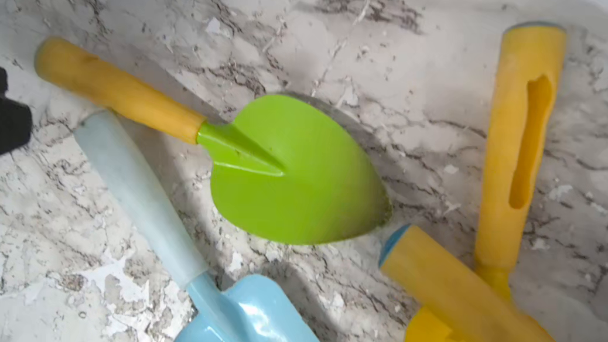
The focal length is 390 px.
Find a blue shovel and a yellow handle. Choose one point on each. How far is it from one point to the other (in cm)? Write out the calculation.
Blue shovel: at (246, 338), depth ≈ 20.5 cm
Yellow handle: at (71, 68), depth ≈ 21.7 cm
Gap in the image plane ≈ 16.6 cm
Depth gap = 21.7 - 20.5 = 1.2 cm
Straight-line distance = √(gap in the image plane² + depth gap²) = √(16.6² + 1.2²) = 16.6 cm
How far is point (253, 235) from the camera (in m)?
0.22
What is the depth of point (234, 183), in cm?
22.0
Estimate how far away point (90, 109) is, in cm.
25.5
